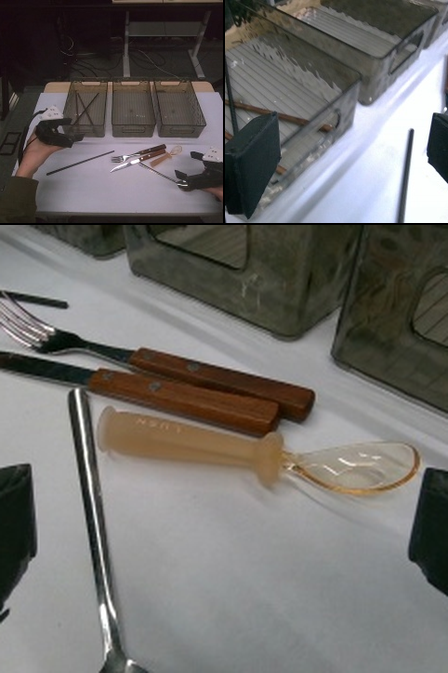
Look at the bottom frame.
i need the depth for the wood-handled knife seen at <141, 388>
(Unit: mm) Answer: 195
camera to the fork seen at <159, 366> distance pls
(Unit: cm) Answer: 20.7
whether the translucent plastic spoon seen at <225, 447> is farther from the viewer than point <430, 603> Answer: yes
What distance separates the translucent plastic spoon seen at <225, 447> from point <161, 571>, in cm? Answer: 5.6
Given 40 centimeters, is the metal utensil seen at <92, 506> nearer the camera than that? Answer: yes
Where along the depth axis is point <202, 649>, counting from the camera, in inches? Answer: 5.0
